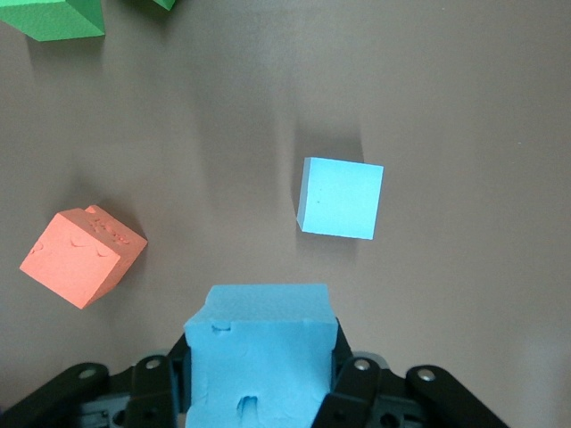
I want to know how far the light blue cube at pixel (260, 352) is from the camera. 13.1cm.
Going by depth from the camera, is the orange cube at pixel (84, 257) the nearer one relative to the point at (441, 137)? yes
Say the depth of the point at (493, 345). It's about 37.4cm away.
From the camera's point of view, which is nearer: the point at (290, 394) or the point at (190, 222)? It's the point at (290, 394).
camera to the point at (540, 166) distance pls The depth is 34.6cm.
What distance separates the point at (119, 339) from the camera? It's roughly 35.6cm from the lens.
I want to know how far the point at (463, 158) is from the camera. That's 34.1cm.
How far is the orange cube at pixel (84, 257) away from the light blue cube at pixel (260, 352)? Close to 21.7cm.
